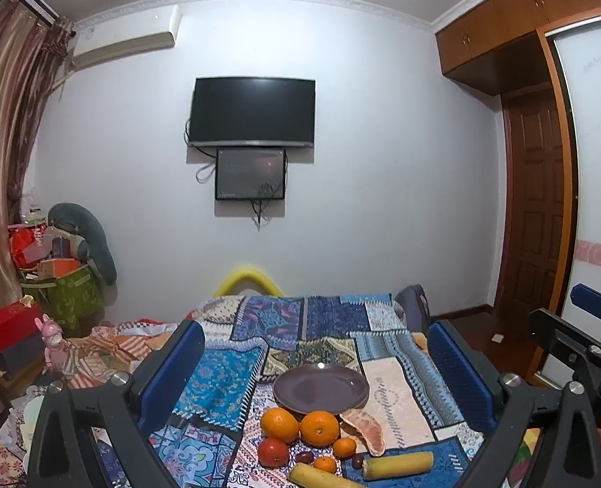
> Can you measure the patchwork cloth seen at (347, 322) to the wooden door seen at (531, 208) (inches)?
Around 75 inches, point to point.
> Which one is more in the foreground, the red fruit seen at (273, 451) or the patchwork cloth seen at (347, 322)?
Looks like the red fruit.
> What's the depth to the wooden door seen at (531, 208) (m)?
Maybe 1.53 metres.
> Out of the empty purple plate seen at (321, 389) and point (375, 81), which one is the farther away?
Point (375, 81) is deeper.
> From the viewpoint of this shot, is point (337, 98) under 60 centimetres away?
No.
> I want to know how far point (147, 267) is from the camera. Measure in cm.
It's about 147 centimetres away.
